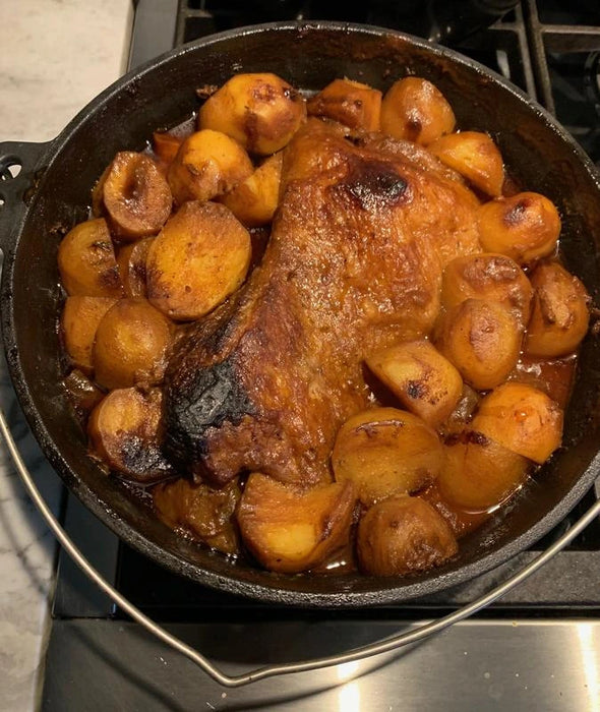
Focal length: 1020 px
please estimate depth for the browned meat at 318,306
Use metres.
About 0.542 metres.
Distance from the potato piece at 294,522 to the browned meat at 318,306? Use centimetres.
About 11.7 centimetres.
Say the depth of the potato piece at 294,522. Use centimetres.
About 50.1 centimetres.
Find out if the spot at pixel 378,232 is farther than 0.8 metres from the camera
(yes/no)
No.
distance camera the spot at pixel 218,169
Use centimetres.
About 57.3 centimetres.
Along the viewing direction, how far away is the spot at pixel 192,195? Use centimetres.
About 57.8 centimetres.
